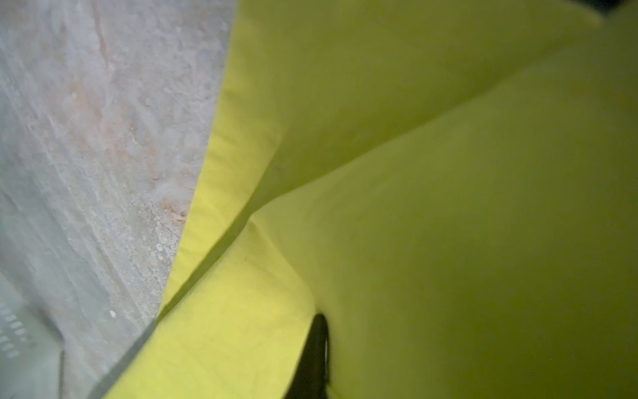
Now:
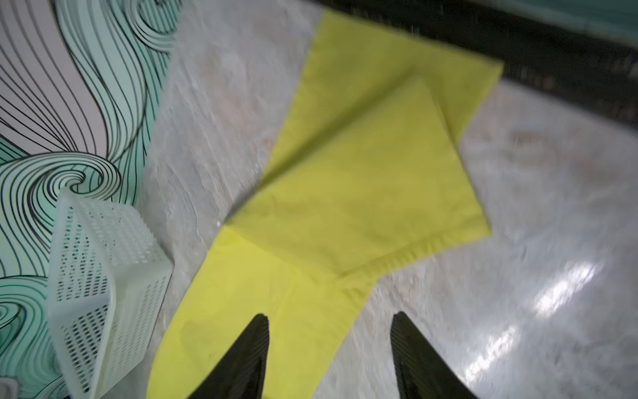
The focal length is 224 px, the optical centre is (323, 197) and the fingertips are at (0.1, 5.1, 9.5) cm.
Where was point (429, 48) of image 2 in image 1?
out of view
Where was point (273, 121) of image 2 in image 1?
[177, 167]
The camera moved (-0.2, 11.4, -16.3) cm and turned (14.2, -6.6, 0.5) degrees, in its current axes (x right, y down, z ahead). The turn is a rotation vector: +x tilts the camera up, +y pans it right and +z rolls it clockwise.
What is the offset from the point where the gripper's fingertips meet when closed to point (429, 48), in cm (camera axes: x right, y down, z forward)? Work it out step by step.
Match in image 1: out of view, so can't triangulate
Depth by eye ≈ 21.4 cm
Right of the camera ≈ 10.1 cm
Down from the camera ≈ -13.3 cm
Offset = (right, down, depth) - fingertips = (10.1, -13.3, 21.4) - (0.1, 5.1, 9.5) = (10.0, -18.4, 11.9) cm
Would closing now pinch that exact spot? no
